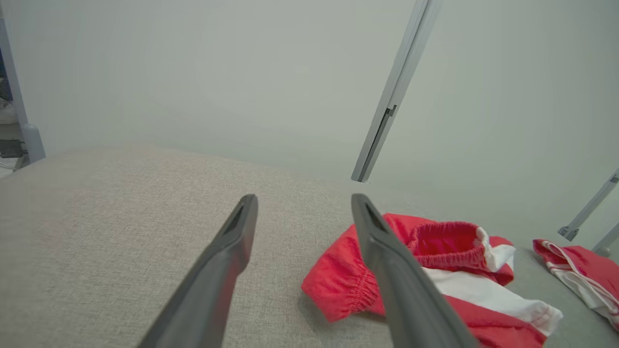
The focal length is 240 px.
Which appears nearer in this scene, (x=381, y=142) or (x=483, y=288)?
(x=483, y=288)

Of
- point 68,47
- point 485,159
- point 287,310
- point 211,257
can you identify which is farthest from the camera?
point 485,159

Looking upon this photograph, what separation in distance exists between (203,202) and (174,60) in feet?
1.227

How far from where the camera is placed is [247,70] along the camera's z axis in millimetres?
511

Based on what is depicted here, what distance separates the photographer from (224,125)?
1.853ft

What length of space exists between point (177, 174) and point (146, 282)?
0.516 ft

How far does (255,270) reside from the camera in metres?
0.213

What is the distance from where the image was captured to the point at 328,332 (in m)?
0.183

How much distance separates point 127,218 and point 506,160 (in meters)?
0.844

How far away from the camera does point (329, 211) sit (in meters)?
0.306

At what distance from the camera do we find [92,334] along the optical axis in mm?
147

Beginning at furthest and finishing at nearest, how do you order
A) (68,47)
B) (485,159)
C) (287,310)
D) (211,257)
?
(485,159)
(68,47)
(287,310)
(211,257)

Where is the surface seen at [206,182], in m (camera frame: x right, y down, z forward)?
(-0.130, 0.019, 0.307)

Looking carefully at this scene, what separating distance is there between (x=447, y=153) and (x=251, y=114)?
519 millimetres

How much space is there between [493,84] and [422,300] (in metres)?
0.681

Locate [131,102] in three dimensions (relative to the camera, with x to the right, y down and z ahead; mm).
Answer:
(-395, -149, 526)

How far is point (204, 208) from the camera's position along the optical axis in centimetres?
26.6

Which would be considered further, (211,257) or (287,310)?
(287,310)

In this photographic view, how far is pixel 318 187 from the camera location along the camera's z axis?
1.157 feet

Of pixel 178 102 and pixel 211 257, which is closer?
pixel 211 257

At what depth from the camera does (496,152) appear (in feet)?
2.076

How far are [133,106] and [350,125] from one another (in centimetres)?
50.6

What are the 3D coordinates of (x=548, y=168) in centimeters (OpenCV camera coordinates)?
(70.9, -0.1, 66.5)
